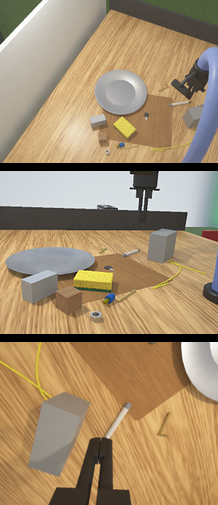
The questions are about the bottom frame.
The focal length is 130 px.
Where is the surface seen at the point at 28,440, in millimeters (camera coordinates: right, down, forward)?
(-202, 42, 321)

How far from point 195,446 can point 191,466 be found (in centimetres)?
6.1

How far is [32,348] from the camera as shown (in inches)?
9.52

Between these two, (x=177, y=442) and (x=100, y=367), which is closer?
(x=100, y=367)

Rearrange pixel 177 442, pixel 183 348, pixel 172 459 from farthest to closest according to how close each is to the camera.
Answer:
pixel 172 459 > pixel 177 442 > pixel 183 348

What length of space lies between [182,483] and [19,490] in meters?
0.48

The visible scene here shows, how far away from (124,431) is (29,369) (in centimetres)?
23.9

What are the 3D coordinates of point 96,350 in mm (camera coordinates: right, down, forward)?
(-24, -137, 240)

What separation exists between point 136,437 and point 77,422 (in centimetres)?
16.7

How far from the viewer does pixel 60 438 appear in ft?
0.68

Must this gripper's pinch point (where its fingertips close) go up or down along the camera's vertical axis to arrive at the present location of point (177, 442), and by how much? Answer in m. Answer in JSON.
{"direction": "down", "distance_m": 0.023}

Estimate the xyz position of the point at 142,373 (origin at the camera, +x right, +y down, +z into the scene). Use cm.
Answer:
(6.6, -10.0, 25.4)

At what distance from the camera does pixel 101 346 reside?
0.780 ft

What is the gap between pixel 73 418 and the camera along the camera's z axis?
0.19 m

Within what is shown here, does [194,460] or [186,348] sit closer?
[186,348]

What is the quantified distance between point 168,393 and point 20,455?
39.4cm

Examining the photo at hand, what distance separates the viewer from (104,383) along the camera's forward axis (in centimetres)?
26.3

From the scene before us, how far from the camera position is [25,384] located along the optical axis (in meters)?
0.27

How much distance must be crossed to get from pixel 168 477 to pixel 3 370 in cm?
46.6

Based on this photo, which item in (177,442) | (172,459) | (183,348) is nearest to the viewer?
(183,348)

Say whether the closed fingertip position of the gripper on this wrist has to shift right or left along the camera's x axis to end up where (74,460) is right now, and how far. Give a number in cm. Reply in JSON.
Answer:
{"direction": "left", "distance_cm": 8.1}

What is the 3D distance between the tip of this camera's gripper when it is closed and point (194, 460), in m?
0.29

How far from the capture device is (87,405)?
0.25m

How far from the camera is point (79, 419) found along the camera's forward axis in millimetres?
194

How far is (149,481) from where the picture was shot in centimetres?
36.6

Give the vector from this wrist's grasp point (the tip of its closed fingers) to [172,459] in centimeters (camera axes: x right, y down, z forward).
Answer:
(17.5, 7.0, 16.2)

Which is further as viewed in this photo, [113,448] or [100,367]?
[113,448]
